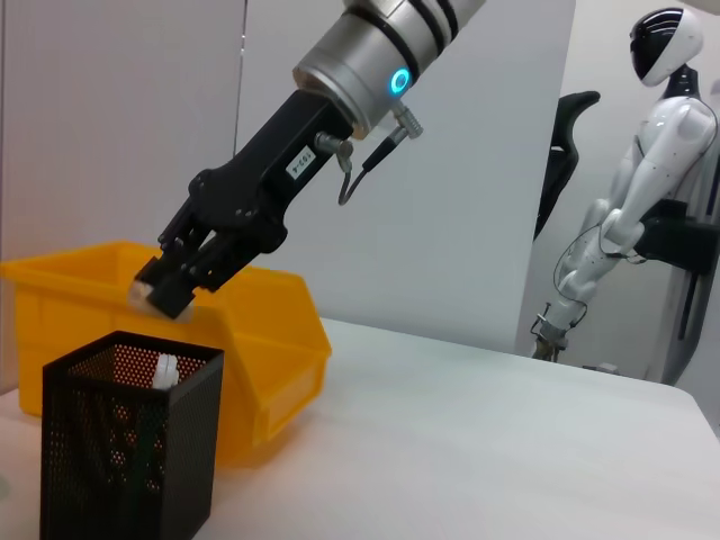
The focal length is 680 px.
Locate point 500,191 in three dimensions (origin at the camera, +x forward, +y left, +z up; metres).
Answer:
(0.847, -0.182, 0.100)

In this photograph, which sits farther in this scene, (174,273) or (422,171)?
(422,171)

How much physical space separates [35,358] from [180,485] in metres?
0.206

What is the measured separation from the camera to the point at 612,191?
7.104ft

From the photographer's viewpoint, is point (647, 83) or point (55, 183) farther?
point (647, 83)

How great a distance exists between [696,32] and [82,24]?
5.893ft

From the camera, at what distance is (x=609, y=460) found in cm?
58.3

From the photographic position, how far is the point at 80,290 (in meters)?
0.485

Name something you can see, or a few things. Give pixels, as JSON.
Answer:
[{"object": "eraser", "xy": [143, 291]}]

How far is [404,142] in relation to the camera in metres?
0.857

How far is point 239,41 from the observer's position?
86.4 centimetres

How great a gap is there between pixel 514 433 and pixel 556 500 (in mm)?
109

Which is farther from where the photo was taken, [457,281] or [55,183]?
[457,281]

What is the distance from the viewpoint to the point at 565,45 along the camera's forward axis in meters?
0.802

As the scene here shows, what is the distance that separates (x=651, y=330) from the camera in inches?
98.55

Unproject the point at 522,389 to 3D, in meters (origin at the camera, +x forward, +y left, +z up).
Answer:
(0.726, -0.179, -0.124)

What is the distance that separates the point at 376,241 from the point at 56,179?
413 millimetres

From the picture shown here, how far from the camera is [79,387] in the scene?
1.154 ft
